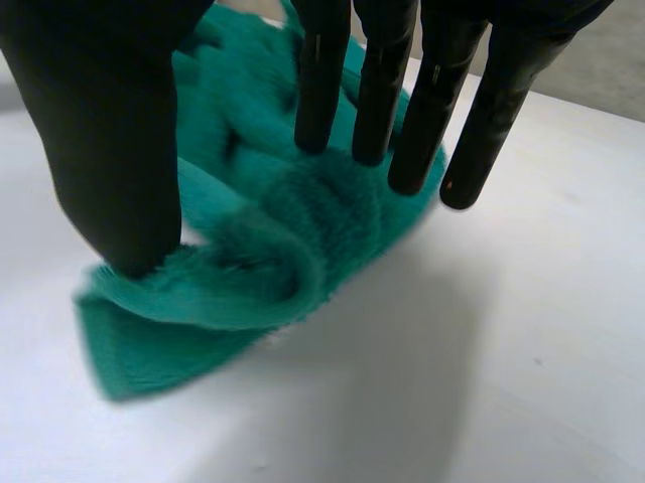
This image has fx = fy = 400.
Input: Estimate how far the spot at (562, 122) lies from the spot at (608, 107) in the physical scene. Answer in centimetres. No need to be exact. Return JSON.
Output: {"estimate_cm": 15}
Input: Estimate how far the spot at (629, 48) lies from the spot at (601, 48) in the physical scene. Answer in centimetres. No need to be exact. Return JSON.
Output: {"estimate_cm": 3}
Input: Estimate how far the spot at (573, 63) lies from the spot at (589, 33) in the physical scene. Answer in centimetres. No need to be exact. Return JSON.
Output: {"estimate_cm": 4}
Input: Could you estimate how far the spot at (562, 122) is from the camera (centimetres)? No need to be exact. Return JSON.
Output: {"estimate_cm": 44}
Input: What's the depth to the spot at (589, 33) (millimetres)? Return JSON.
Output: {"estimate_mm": 505}
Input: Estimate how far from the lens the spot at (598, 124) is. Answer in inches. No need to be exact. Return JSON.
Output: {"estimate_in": 18}
